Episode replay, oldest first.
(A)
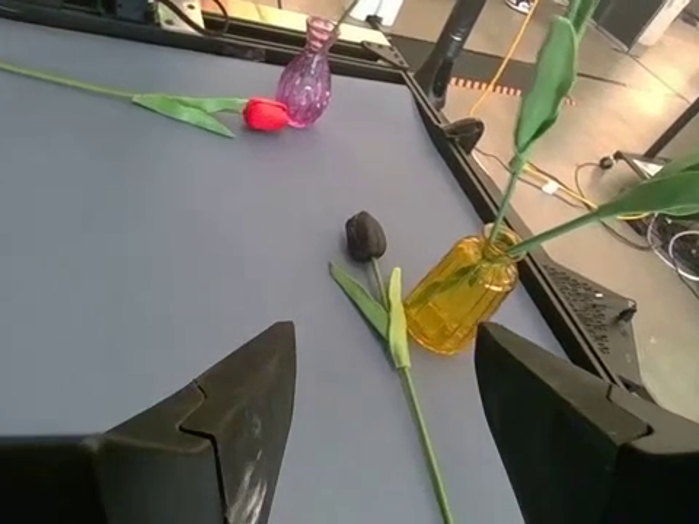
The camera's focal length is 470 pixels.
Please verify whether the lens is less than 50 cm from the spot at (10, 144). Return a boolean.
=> true
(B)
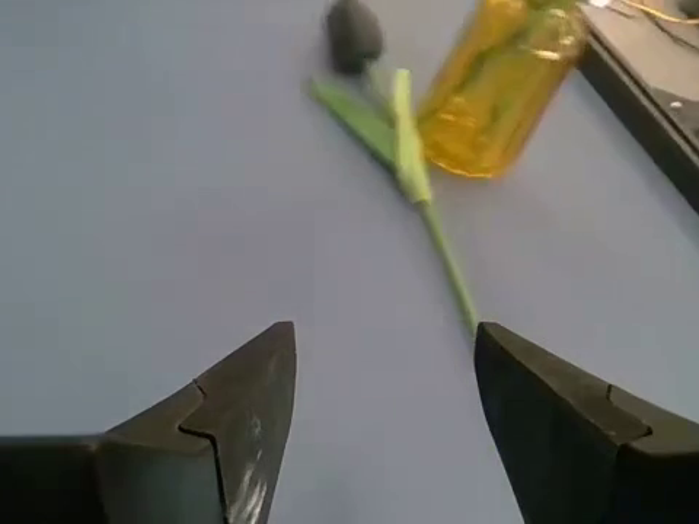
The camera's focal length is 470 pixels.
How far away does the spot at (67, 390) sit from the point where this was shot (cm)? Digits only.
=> 18.8
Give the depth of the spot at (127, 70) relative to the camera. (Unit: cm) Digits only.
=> 27.8
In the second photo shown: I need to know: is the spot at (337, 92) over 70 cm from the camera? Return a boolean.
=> false
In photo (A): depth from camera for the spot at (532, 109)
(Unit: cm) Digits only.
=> 23.4
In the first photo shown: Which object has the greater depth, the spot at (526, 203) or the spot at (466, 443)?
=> spot at (526, 203)
